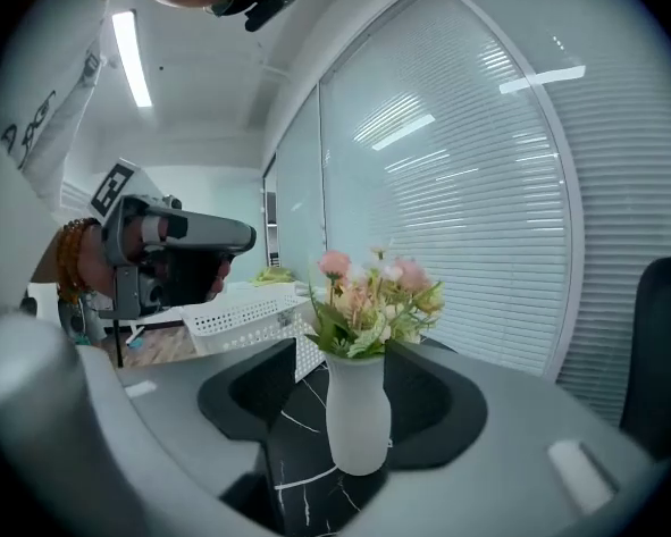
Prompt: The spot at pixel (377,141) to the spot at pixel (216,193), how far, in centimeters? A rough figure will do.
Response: 282

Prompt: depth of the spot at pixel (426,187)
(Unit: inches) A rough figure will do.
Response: 21

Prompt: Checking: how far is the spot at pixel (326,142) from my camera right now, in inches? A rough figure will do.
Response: 39

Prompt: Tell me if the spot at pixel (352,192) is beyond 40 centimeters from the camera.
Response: Yes.

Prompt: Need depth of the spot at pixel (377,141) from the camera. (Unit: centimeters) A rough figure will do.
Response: 67

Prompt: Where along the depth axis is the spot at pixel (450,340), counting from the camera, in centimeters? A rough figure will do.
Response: 52

